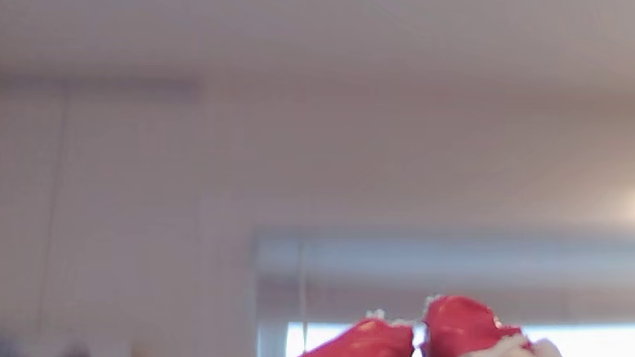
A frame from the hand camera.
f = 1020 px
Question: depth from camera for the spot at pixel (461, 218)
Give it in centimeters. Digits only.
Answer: 183.9

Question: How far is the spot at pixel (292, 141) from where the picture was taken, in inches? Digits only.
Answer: 75.3

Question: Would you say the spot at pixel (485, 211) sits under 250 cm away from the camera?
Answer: Yep

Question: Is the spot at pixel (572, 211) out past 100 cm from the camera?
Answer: Yep

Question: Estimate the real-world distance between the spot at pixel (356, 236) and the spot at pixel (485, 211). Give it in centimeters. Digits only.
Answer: 24.6

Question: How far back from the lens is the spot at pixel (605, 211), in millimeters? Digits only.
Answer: 1856

